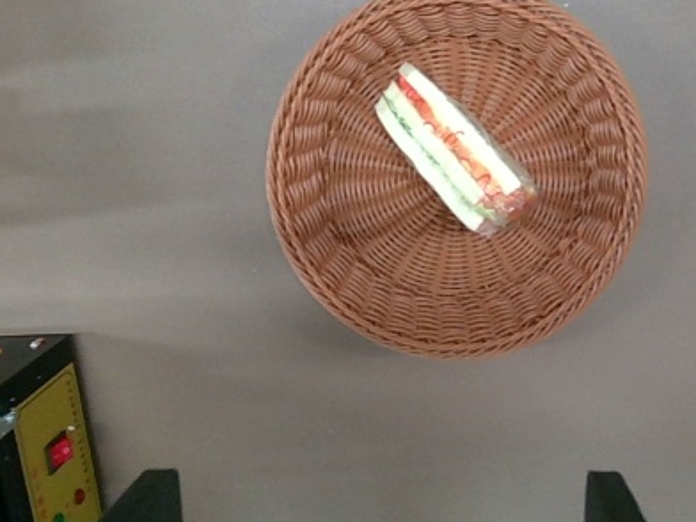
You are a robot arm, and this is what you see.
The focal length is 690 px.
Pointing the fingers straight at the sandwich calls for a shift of 2.4 centimeters right and 7.4 centimeters up.
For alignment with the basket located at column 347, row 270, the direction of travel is left.
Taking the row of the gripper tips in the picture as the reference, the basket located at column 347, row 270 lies above it.
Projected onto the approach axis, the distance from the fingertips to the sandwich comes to 33.4 centimeters.
